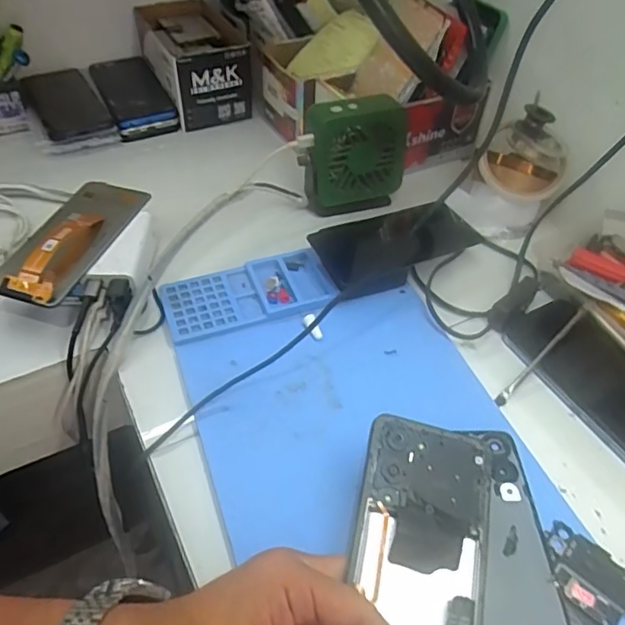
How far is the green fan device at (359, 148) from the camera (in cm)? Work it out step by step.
Opposite edges: (352, 98), (352, 211)
Physical span across the line of sight ≈ 11.7 cm
Span in pixels = 211 - 98 = 113 px
Focal length ≈ 550 px
Depth = focal length * physical span / span in pixels = 550 * 11.7 / 113 = 56.9 cm
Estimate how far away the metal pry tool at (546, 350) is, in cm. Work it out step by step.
Opposite edges: (584, 309), (497, 404)
Physical span across the line of sight ≈ 10.6 cm
Span in pixels = sqrt((584 - 497)^2 + (404 - 309)^2) = 129 px
Depth = focal length * physical span / span in pixels = 550 * 10.6 / 129 = 45.2 cm
